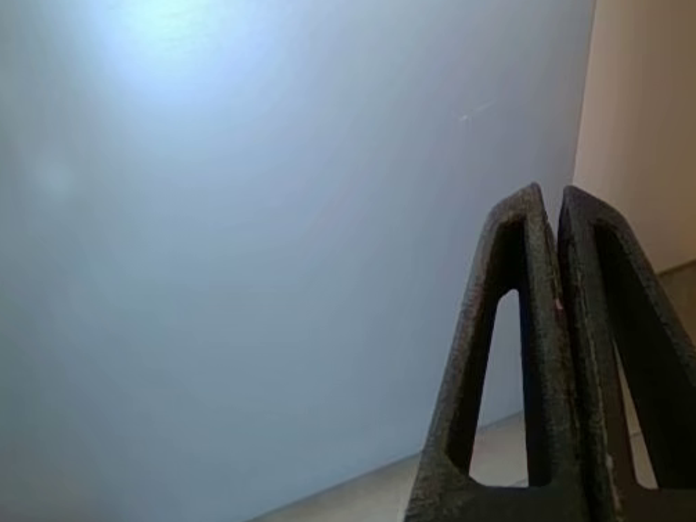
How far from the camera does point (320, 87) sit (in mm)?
682

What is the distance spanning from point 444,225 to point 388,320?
120 mm

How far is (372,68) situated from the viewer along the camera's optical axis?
0.684 meters

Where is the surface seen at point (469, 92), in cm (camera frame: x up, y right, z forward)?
(13.9, 10.2, 72.8)

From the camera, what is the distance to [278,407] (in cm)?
91.3

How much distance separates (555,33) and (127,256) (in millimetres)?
387

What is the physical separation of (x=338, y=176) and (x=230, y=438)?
0.321 meters

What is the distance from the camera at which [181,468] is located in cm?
92.7

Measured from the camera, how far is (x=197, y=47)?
0.628 meters

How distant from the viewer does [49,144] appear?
2.113 ft

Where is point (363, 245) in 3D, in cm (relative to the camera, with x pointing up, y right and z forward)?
(1.3, 1.6, 80.1)

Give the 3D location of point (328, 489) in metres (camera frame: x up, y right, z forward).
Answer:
(-0.268, -0.019, 1.062)

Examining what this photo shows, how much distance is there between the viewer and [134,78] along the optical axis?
0.630 meters

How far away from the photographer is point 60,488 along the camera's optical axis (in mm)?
884

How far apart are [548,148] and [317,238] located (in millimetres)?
226

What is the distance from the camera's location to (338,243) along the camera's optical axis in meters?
0.789

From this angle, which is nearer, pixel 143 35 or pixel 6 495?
pixel 143 35

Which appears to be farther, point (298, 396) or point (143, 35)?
point (298, 396)

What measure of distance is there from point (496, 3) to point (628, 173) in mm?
357

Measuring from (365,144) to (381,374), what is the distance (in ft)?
0.962
